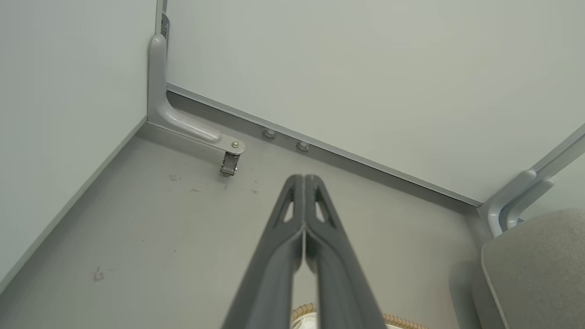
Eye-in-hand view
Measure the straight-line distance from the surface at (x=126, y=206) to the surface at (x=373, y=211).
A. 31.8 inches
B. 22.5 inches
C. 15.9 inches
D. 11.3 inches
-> B.
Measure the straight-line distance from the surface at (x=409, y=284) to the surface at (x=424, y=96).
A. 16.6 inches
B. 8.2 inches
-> A.
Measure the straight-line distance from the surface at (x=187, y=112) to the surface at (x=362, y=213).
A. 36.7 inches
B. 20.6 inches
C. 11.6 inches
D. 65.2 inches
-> B.
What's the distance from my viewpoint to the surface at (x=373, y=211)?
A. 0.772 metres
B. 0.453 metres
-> A.
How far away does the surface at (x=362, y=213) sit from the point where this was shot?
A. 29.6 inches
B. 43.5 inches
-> A.
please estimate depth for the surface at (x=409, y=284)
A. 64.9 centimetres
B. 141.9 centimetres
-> A.
